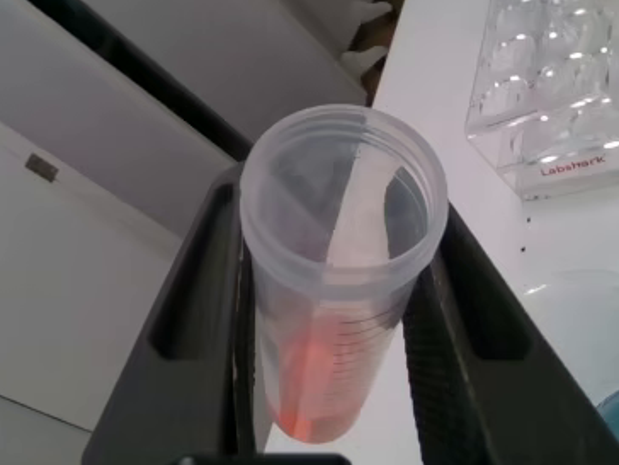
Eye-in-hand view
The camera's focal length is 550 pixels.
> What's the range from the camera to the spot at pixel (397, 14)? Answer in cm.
About 207.6 cm from the camera.
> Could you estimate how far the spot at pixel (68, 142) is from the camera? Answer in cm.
Estimated at 97.8 cm.
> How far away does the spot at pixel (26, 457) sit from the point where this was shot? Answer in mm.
Roughly 930 mm.
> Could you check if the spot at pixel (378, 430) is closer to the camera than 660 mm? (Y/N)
Y
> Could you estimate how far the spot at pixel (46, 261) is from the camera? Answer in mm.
817 mm, roughly.
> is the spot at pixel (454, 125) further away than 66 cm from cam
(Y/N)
N
